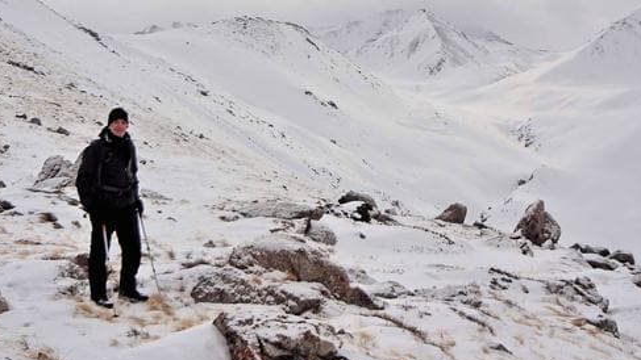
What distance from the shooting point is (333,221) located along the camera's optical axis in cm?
1861

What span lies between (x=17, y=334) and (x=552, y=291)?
11660 millimetres

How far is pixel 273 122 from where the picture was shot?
55.2 meters

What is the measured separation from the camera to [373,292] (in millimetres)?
11726

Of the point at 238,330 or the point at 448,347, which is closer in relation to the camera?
the point at 238,330

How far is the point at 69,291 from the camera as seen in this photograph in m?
8.47

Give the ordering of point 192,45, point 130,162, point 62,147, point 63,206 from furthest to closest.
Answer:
point 192,45 > point 62,147 > point 63,206 > point 130,162

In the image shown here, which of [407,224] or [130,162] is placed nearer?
[130,162]

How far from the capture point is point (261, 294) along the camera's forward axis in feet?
30.3

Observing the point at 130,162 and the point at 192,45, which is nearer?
the point at 130,162

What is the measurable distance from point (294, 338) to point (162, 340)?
4.97ft

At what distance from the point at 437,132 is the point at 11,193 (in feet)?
212

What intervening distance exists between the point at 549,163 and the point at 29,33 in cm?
5026

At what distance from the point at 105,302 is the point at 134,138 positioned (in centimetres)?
1922

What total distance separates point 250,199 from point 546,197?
4178cm

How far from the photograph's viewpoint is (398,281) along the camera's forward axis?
13.3 meters

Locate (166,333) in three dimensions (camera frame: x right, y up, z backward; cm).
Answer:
(-193, -192, -781)

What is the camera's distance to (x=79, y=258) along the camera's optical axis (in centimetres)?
963

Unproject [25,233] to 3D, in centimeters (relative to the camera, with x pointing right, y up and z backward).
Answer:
(-548, -99, -1149)

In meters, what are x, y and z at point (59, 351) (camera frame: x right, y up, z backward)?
(-2.90, -1.91, -6.93)

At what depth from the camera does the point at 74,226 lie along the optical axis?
12.8 meters

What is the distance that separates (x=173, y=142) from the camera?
2941 cm

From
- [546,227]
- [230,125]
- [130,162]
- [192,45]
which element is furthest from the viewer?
[192,45]
